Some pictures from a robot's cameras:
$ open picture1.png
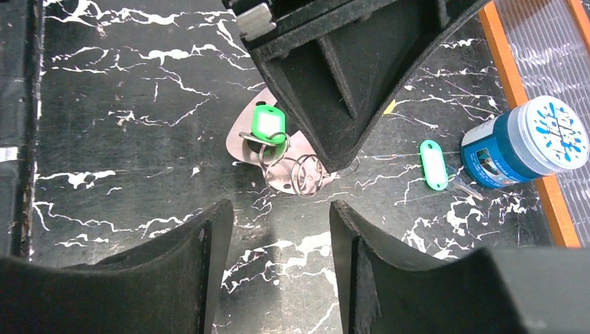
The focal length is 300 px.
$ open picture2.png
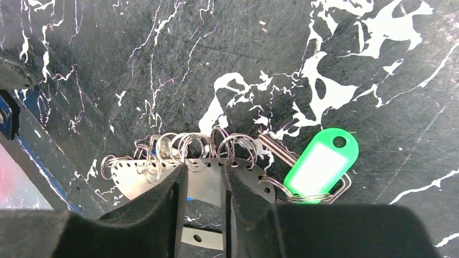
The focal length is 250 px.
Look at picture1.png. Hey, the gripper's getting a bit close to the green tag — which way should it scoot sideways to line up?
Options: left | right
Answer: right
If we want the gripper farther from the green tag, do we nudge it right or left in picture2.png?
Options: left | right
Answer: left
